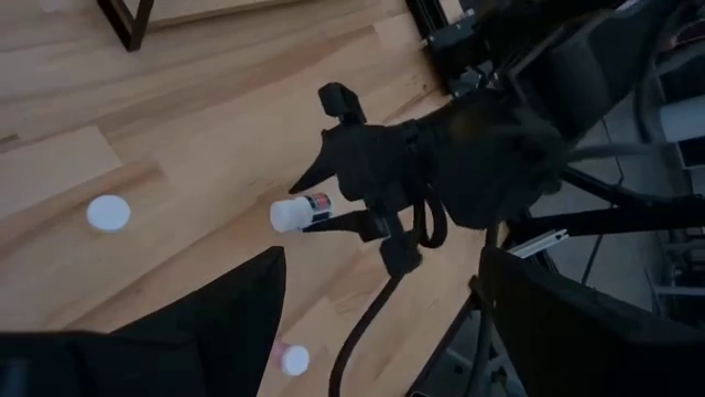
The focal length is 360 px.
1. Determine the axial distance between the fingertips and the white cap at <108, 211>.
14.0cm
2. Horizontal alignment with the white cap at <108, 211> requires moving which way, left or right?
Left
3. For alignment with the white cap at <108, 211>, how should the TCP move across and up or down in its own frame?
18.8cm to the left, 3.8cm down
